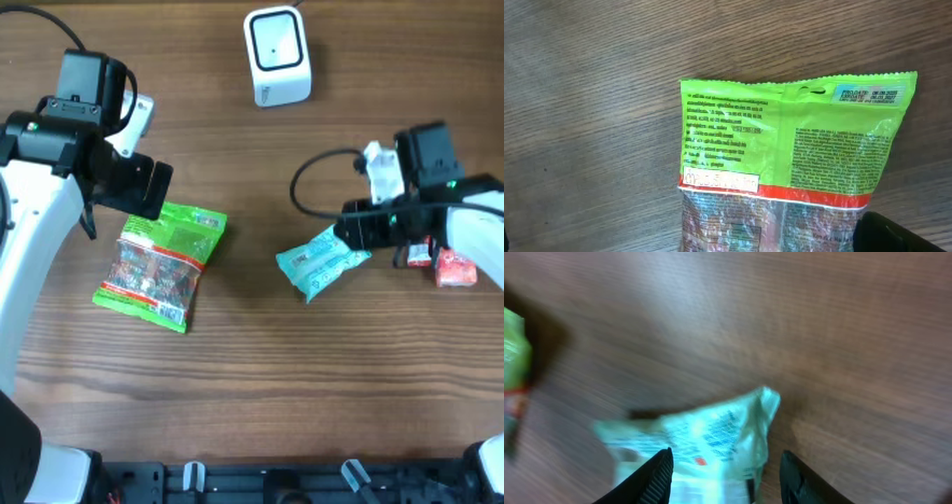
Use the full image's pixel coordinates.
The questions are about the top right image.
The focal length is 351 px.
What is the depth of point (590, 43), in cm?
26.0
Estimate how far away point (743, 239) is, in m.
0.234
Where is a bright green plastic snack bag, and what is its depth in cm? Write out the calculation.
Pixel: (769, 161)
Edges: (678, 179), (875, 189)
Size in the image = sqrt((875 - 678)^2 + (189 - 179)^2) = 197 px
Physical size ≈ 12.6 cm
Depth = focal length * physical size / size in the image = 351 * 12.6 / 197 = 22.4 cm
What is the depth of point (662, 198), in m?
0.267
